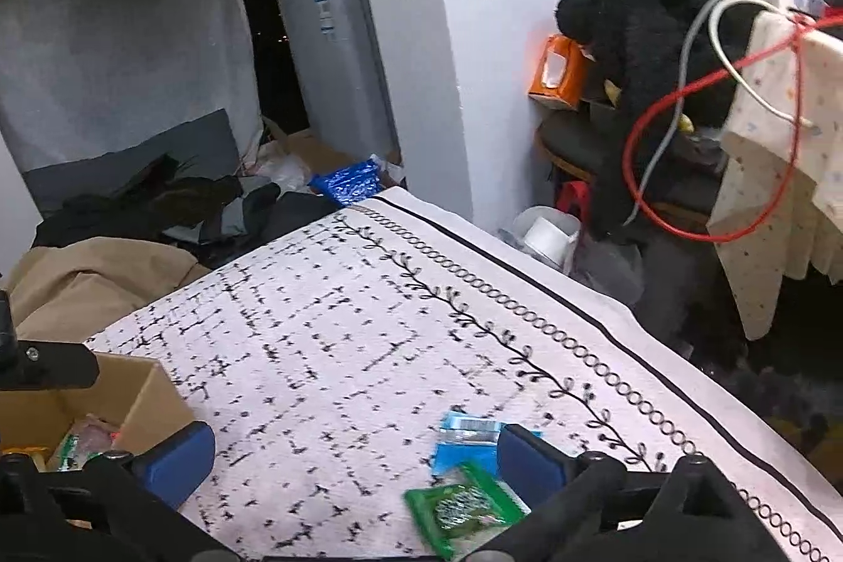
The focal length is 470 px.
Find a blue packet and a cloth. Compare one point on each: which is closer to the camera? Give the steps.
Blue packet: at (356, 182), depth: about 110.1 cm
Cloth: at (747, 264), depth: about 44.5 cm
Comparison: 44.5 < 110.1
Answer: cloth
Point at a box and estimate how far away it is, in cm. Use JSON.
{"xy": [122, 383], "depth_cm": 30.1}
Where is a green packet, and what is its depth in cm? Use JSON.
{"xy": [451, 513], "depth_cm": 22.2}
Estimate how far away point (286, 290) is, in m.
0.440
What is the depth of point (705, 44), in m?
0.370
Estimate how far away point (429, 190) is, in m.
0.957
